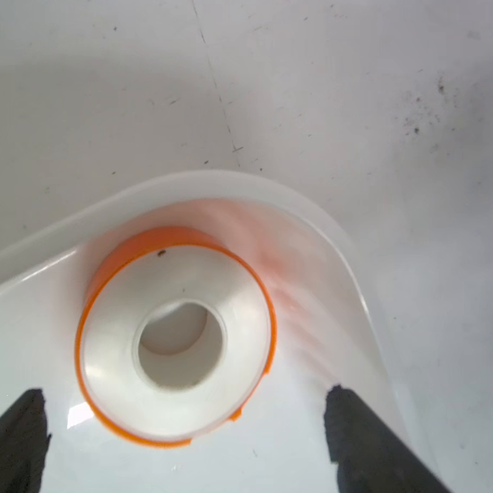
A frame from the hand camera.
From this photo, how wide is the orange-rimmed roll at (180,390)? about 0.071 m
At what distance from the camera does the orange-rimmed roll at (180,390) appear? about 0.128 m
